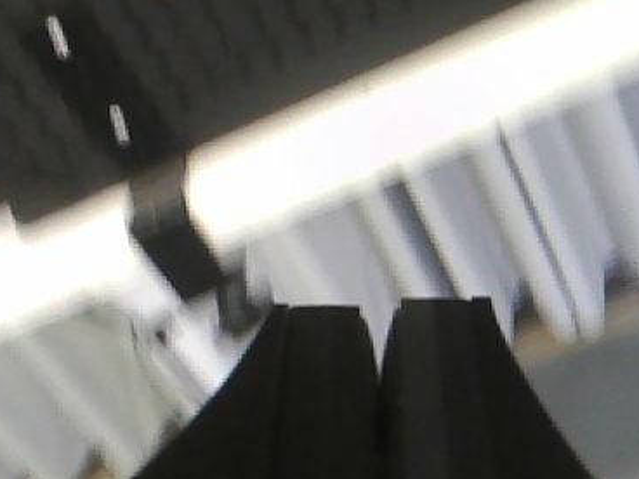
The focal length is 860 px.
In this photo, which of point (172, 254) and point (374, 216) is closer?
point (172, 254)

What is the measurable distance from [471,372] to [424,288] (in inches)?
49.77

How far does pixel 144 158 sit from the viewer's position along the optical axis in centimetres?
42.2

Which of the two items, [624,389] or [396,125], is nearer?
[396,125]

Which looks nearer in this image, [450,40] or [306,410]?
[306,410]

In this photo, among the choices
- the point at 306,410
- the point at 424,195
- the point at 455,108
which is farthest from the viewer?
the point at 424,195

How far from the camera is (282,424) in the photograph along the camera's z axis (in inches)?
3.61

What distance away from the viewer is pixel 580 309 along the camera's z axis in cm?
137.0

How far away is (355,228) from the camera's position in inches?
48.64

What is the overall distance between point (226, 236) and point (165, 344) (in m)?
0.393

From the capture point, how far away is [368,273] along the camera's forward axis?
1.277 meters

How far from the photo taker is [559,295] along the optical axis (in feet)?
4.463

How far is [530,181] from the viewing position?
1.227m

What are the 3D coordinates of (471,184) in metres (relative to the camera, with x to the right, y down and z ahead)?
(0.232, -0.083, 1.298)

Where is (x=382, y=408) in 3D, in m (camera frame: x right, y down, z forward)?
(0.007, 0.018, 0.096)

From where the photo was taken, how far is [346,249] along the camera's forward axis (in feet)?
3.967

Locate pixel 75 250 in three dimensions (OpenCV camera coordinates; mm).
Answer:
(-119, 5, 433)

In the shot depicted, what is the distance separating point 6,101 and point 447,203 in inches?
36.92

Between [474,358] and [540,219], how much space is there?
121.2 centimetres

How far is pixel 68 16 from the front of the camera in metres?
0.377

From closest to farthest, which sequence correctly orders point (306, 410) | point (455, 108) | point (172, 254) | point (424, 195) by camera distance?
point (306, 410), point (455, 108), point (172, 254), point (424, 195)

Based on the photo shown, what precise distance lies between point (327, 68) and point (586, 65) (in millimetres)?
118

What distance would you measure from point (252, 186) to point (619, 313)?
1.093 meters
